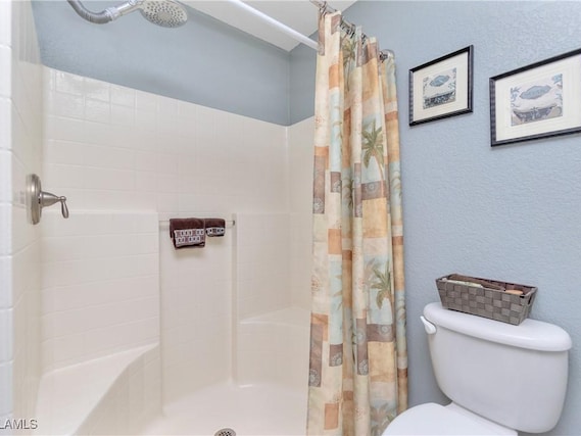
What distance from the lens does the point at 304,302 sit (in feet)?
6.60

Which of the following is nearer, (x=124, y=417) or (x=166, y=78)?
(x=124, y=417)

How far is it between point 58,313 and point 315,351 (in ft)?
3.76

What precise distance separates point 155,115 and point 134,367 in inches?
51.5

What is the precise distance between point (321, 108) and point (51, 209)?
1249 mm

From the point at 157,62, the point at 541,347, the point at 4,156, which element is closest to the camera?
the point at 4,156

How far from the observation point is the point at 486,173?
107cm

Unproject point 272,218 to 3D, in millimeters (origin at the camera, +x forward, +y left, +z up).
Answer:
(2017, 130, 0)

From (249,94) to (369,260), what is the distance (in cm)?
148

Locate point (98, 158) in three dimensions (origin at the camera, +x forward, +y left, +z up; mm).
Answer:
(1403, 950, 293)

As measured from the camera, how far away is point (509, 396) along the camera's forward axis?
2.87ft

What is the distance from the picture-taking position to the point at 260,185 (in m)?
2.01

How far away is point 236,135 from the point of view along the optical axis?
6.20 feet

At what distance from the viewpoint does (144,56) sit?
159 cm

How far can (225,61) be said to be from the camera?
74.4 inches

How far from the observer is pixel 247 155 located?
6.38 ft

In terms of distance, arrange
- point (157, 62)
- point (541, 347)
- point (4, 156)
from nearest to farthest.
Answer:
point (4, 156), point (541, 347), point (157, 62)

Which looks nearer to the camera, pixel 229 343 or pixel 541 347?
pixel 541 347

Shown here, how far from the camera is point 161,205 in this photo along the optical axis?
1.59m

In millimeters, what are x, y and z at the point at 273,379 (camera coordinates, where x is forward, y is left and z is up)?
(1826, 111, -1047)

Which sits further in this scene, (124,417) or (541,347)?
(124,417)

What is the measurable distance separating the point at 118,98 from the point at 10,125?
98 centimetres

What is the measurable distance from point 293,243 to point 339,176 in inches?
44.1
